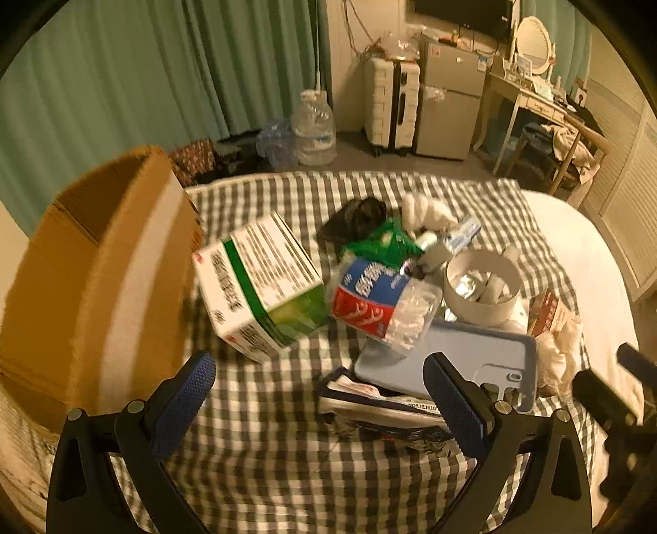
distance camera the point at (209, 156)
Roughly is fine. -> About 136 cm.
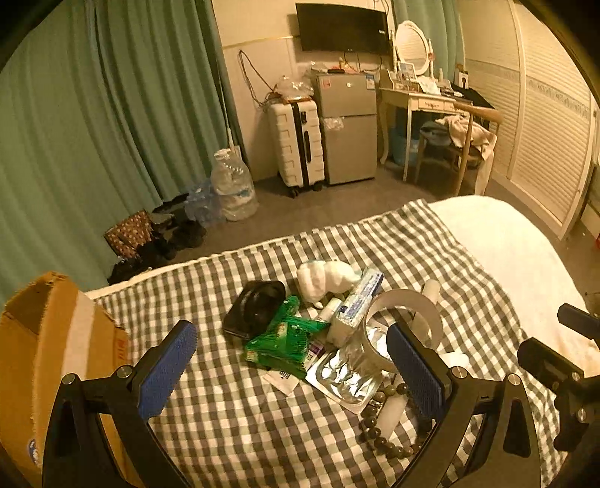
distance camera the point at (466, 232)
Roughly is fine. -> About 29 cm.
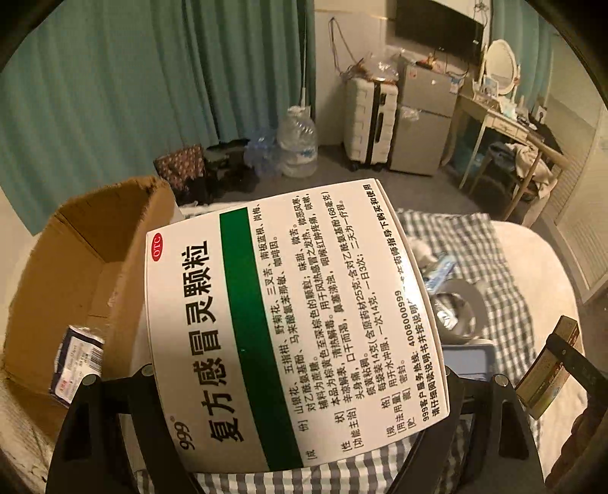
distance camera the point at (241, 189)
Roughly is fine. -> About 136 cm.
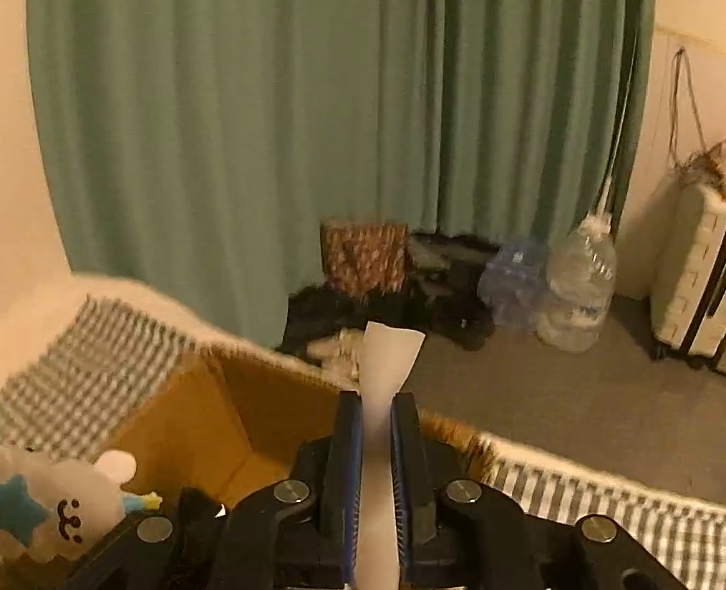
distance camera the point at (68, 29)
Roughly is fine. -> About 55 cm.
